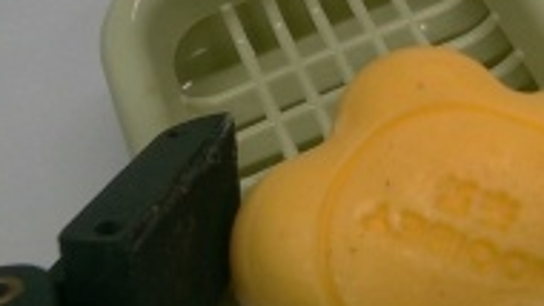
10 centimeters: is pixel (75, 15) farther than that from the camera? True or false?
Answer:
true
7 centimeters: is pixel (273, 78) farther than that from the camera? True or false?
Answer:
true
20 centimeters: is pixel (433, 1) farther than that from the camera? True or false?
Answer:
false
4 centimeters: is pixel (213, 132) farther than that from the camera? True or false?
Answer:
true
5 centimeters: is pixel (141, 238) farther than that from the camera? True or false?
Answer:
true
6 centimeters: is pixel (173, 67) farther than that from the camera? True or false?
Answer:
true
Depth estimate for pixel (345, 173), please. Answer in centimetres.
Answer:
7.5
